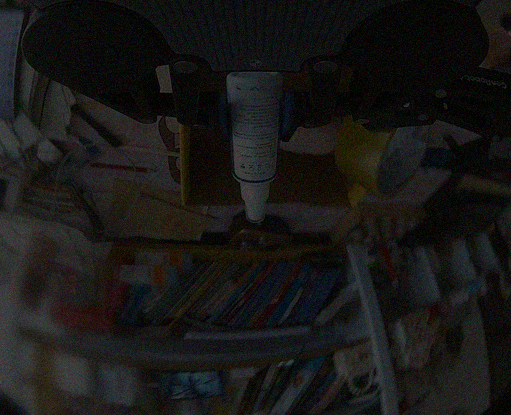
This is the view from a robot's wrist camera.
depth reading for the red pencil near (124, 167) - 0.368 m
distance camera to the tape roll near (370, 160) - 0.150 m
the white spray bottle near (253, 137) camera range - 0.121 m
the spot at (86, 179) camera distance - 0.376 m
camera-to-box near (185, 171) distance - 0.243 m
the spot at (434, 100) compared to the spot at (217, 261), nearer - the spot at (434, 100)
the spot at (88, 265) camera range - 0.462 m
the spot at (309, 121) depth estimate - 0.094 m
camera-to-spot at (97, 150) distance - 0.325 m
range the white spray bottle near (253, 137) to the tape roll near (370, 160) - 0.086 m
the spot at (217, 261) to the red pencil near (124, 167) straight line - 0.378 m
